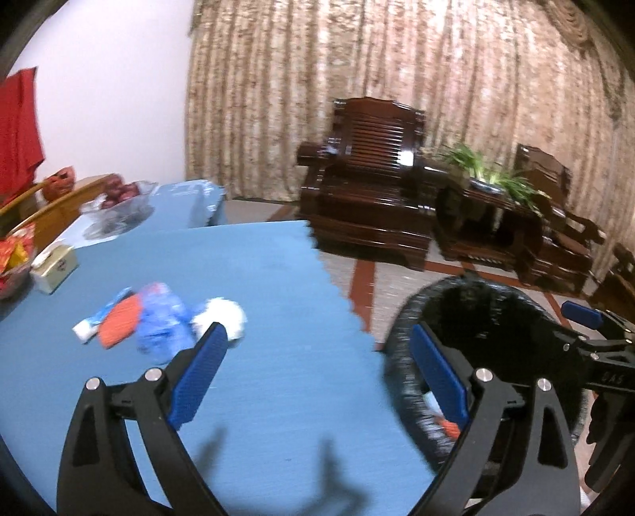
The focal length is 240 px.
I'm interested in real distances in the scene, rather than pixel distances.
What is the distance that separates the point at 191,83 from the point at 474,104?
106.64 inches

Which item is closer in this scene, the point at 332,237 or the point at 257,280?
the point at 257,280

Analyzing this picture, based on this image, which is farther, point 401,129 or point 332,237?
point 401,129

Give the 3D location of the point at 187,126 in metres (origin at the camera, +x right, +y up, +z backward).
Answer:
(-1.399, 1.419, -2.018)

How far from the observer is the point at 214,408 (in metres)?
0.196

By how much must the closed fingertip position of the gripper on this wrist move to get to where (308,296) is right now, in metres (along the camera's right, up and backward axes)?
(-0.015, -0.019, -0.228)

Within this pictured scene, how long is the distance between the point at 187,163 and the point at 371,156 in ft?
6.283

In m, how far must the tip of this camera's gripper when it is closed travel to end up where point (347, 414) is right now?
0.140

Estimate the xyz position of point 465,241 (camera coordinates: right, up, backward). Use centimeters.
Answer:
(101.7, 13.2, -148.3)

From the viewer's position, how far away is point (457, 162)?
1439mm

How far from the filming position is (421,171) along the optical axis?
119.6 centimetres

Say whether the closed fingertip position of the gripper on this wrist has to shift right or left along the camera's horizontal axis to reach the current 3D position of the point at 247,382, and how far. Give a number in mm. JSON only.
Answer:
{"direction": "left", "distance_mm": 76}

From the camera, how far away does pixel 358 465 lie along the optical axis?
157 millimetres

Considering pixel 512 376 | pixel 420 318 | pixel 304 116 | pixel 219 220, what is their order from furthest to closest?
pixel 304 116, pixel 219 220, pixel 512 376, pixel 420 318

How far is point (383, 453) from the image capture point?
0.544 feet

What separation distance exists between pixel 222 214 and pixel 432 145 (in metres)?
1.657

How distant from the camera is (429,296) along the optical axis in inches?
12.63

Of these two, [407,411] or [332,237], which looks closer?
[407,411]

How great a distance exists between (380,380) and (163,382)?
23.4 centimetres

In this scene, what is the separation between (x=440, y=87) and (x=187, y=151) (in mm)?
2524

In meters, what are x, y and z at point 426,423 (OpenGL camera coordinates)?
(0.095, -0.145, -0.167)

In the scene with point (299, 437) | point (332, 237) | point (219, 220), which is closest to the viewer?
point (299, 437)

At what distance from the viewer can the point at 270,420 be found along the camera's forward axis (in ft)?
0.636

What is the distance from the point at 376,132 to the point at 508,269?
1438mm

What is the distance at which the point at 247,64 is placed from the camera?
1.644m

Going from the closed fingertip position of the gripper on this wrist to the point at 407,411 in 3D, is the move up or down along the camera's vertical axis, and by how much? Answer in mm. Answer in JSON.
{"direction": "down", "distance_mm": 107}

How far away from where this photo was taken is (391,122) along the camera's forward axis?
1581 mm
